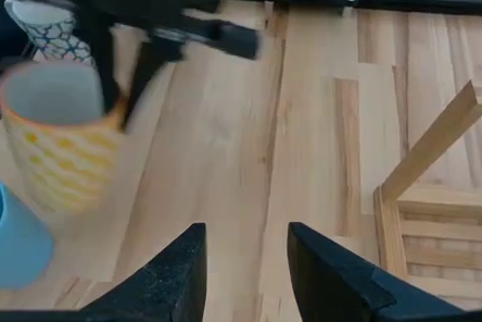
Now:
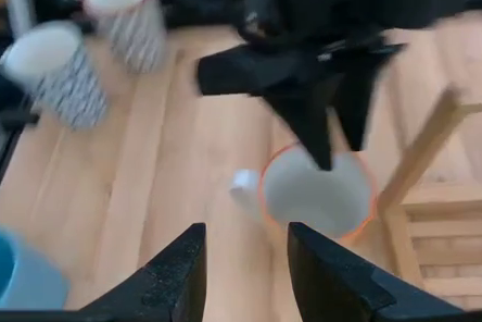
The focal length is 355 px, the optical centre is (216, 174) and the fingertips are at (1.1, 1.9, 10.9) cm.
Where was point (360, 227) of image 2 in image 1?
[352, 219]
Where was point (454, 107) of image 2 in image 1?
[473, 104]
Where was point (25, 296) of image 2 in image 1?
[8, 253]
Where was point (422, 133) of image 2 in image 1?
[430, 129]
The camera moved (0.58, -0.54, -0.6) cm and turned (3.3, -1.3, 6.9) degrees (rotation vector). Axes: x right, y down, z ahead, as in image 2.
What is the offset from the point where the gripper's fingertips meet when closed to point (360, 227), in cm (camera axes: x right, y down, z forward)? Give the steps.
In image 1: (352, 219)
Lens distortion: small, but the shift is too small to rely on once the turn is undone
Depth by eye ≈ 27.5 cm
Right of the camera = (x - centre x) * depth / focal length = (360 - 216) * 27.5 / 355 = 11.2 cm
Down from the camera = (y - centre y) * depth / focal length = (227 - 174) * 27.5 / 355 = 4.1 cm
Offset = (right, down, depth) - fingertips = (11.2, 4.1, 27.5) - (1.1, 1.9, 10.9) = (10.1, 2.2, 16.6) cm
Would closing now pinch that exact spot? no
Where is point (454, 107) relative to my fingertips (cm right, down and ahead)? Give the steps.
In image 1: (473, 104)
Lens distortion: small, but the shift is too small to rely on once the turn is undone
Depth by eye ≈ 21.7 cm
Right of the camera ≈ 14.7 cm
Down from the camera ≈ -4.2 cm
Offset = (right, down, depth) - fingertips = (14.7, -4.2, 21.7) - (1.1, 1.9, 10.9) = (13.6, -6.1, 10.8) cm
Would closing now pinch that exact spot? no
